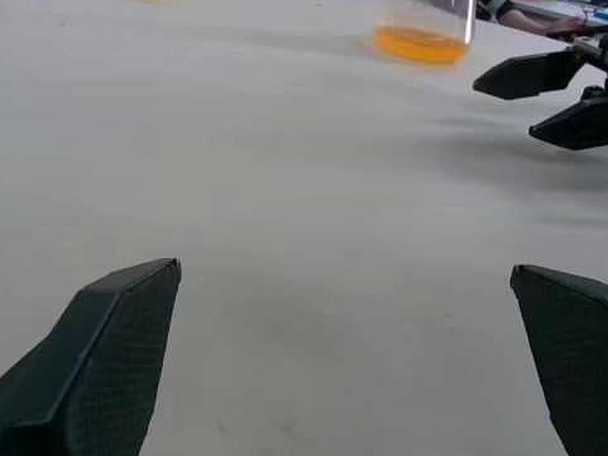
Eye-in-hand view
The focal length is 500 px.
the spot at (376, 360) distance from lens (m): 0.145
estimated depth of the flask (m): 0.447
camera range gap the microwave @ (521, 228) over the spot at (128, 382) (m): not in frame
